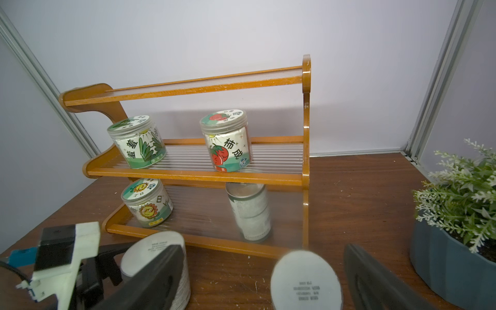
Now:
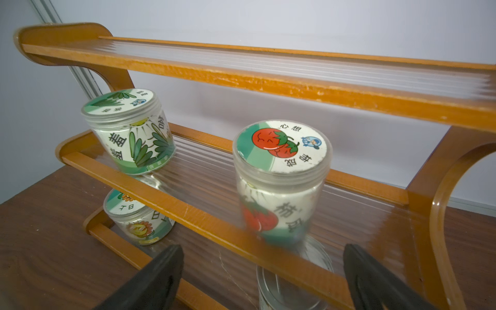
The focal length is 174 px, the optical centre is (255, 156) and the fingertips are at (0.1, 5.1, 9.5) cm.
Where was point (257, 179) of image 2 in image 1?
[211, 129]
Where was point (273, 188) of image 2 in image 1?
[220, 132]
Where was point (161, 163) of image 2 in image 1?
[159, 158]
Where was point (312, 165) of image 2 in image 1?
[235, 119]
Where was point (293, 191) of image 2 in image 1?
[229, 131]
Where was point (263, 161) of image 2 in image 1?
[214, 122]
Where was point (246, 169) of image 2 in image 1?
[206, 127]
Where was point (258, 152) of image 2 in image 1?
[211, 121]
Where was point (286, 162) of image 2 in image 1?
[224, 120]
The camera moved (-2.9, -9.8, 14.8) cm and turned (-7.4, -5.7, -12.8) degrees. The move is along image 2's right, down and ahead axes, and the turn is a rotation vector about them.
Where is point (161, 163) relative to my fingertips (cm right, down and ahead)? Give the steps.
In image 1: (159, 158)
Lens distortion: small
Without the rotation = (159, 158) rotated by (7.4, 5.7, 12.8) degrees = (183, 117)
Parallax in y = 117 - 163 = -46 px
Pixels from centre = 117 - 156 = -39 px
Depth = (focal length * move down - pixels from centre * move ahead) / parallax = (174 * (-9.8) - (-39) * 14.8) / (-46) = (-1705.2 - (-577.2)) / (-46) = -1128 / (-46) = 24.5 cm
Right of the camera = (x - centre x) * depth / focal length = (161 - 255) * 24.5 / 174 = -13.2 cm
Down from the camera = (y - centre y) * depth / focal length = (163 - 156) * 24.5 / 174 = 1.0 cm
From the fingertips = (right, down, depth) - fingertips = (-13.2, 1.0, 24.5) - (0.1, 5.1, 9.5) = (-13.3, -4.1, 15.0) cm
Is that point where the fingertips would close? no
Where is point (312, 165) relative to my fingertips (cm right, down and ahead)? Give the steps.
In image 1: (235, 119)
Lens distortion: small, but non-square pixels can throw off triangulation
Depth: about 12.0 cm
Right of the camera = (x - centre x) * depth / focal length = (312 - 255) * 12.0 / 174 = 3.9 cm
Down from the camera = (y - centre y) * depth / focal length = (165 - 156) * 12.0 / 174 = 0.6 cm
From the fingertips = (right, down, depth) - fingertips = (3.9, 0.6, 12.0) - (0.1, 5.1, 9.5) = (3.8, -4.5, 2.5) cm
Is that point where the fingertips would close? no
